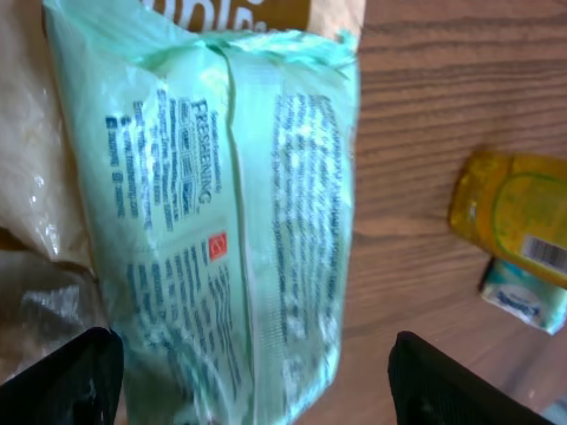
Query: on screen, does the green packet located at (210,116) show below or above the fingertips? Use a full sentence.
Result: In the shot, the green packet located at (210,116) is above the fingertips.
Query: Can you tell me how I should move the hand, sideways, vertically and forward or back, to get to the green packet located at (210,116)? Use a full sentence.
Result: In gripper coordinates, the offset from the fingertips to the green packet located at (210,116) is 0.006m left, 0.057m up and 0.002m forward.
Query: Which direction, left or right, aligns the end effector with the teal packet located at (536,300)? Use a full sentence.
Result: Measured against the claw, the teal packet located at (536,300) lies right.
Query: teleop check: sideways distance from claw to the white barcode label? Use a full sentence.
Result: The TCP must translate sideways to align with the white barcode label, by 0.156m right.
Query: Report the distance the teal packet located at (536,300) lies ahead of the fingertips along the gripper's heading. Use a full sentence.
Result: The approach-axis offset between the TCP and the teal packet located at (536,300) is 0.150m.
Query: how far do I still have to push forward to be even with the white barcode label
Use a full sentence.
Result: In the gripper's forward direction, the gap from the tips to the white barcode label measures 0.094m.
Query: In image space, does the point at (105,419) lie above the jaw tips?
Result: No.
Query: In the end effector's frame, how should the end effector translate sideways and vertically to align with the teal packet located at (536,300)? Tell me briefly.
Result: You'd move 0.208m right and 0.106m down.
